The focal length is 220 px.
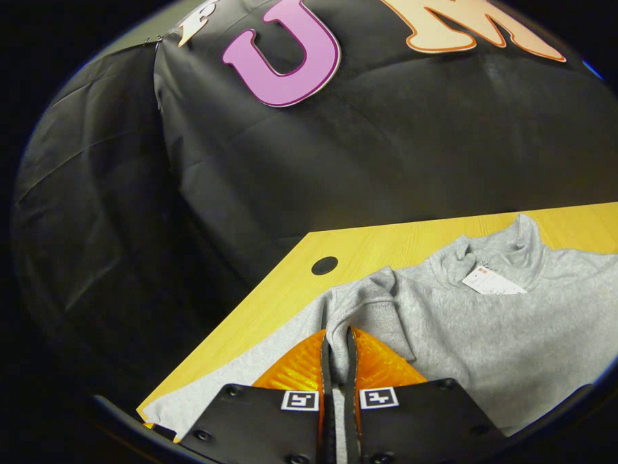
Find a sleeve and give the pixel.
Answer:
(371, 303)

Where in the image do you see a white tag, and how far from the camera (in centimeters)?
(492, 281), 19.5 centimeters

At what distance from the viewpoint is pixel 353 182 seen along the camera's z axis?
0.43 m

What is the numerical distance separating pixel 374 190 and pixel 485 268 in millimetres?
270

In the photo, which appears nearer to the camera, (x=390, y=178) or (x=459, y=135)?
(x=459, y=135)

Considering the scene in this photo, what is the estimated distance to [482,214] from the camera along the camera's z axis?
32.3 cm

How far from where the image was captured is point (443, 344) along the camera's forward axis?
0.15 m

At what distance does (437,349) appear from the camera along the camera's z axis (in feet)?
0.49

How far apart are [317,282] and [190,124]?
61.9cm

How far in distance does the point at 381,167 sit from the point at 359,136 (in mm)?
79

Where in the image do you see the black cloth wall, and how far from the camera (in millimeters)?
(377,152), 362 millimeters

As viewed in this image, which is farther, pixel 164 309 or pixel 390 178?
pixel 164 309

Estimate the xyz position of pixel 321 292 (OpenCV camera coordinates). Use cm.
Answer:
(1.9, 11.7, 36.6)

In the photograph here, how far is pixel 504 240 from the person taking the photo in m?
0.23

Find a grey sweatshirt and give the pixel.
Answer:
(514, 330)

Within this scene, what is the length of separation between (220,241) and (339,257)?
462mm

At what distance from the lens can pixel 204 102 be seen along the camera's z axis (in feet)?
1.49

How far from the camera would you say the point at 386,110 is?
0.985 feet

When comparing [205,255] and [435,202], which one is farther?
[205,255]

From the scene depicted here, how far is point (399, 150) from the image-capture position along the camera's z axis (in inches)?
13.29

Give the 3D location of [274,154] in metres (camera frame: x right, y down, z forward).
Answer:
(-0.083, -0.202, 0.475)

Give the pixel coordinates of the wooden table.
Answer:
[418, 241]
